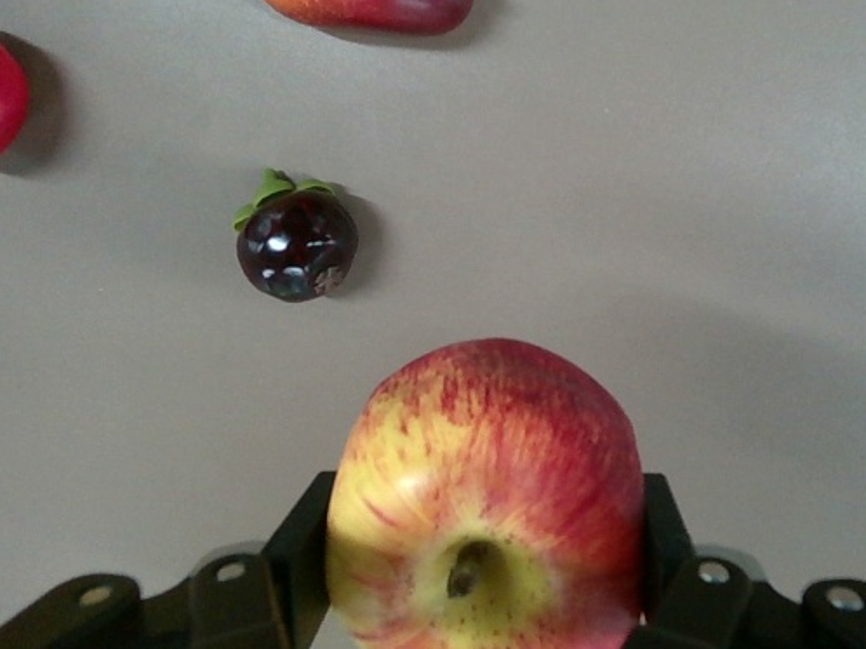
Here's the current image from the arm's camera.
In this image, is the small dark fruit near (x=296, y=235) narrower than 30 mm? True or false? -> False.
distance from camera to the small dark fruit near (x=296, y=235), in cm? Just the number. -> 33.7
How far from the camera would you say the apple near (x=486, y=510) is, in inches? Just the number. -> 4.9
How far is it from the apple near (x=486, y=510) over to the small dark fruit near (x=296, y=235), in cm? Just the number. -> 24.8
